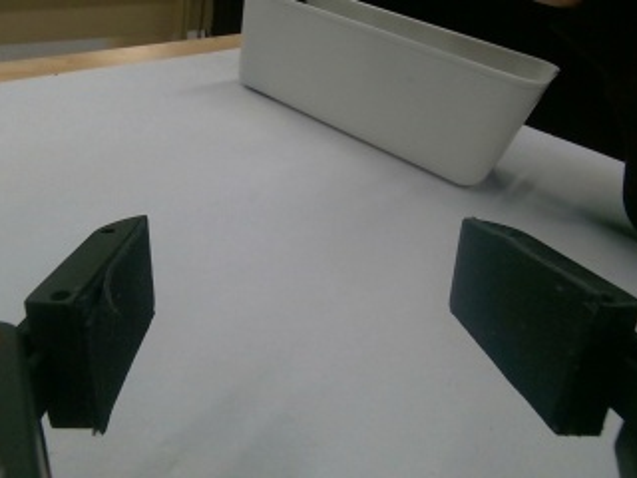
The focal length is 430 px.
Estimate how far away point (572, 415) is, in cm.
7.3
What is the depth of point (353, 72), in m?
0.368
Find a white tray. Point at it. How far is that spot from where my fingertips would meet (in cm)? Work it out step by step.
Where the fingertips would meet: pixel (297, 247), depth ≈ 11.2 cm
White tray: pixel (430, 92), depth ≈ 33.6 cm
Forward = object depth − fingertip depth = 33.6 − 11.2 = 22.4 cm
Right of the fingertips ≈ 12.5 cm
Down from the fingertips ≈ -11.7 cm
Distance = √(forward² + right² + down²) = √(22.4² + 12.5² + (-11.7)²) = 28.2 cm
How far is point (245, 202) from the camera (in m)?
0.291
